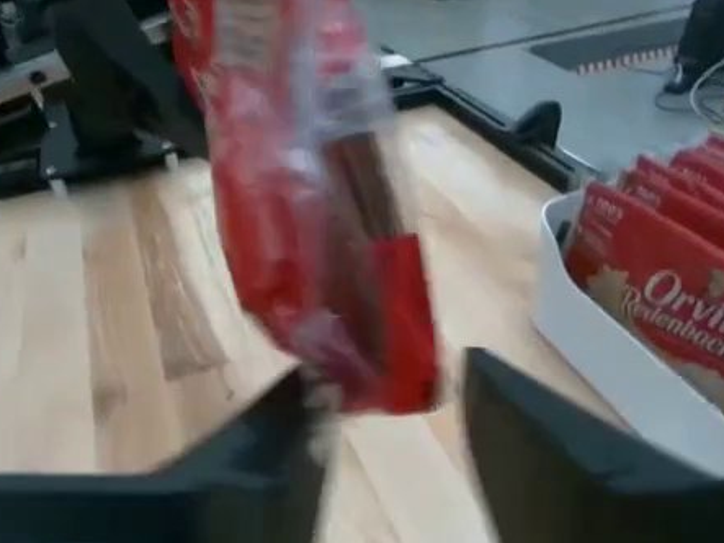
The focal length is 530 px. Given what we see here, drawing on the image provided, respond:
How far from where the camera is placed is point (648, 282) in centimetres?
27.2

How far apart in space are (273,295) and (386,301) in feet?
0.06

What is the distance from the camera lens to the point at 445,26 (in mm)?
3532

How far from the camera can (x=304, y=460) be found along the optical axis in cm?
7.4

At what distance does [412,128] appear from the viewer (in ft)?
1.90

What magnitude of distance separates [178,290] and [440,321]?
0.19 m

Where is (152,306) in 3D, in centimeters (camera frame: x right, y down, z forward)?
(-14.8, 2.5, 36.9)

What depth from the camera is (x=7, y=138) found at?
22.5cm

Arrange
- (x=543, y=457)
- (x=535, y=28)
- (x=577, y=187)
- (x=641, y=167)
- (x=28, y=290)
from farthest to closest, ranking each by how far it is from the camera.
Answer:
1. (x=535, y=28)
2. (x=577, y=187)
3. (x=28, y=290)
4. (x=641, y=167)
5. (x=543, y=457)

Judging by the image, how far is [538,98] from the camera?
106.58 inches

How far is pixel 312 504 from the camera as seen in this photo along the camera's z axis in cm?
8.2

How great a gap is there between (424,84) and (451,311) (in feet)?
1.17

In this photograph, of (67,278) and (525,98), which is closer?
(67,278)

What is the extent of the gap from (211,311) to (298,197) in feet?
0.97

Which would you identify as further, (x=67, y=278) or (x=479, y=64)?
(x=479, y=64)

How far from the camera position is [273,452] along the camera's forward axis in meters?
0.06

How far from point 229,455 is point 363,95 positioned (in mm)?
61

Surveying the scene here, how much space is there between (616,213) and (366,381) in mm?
239

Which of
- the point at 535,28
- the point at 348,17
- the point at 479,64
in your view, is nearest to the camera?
the point at 348,17

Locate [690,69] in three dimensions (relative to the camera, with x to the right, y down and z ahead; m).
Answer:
(1.651, -1.016, 2.700)

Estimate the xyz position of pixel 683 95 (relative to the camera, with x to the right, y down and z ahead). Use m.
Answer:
(1.614, -0.882, 2.693)

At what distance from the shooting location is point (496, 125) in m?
0.54

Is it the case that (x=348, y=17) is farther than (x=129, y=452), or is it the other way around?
(x=129, y=452)
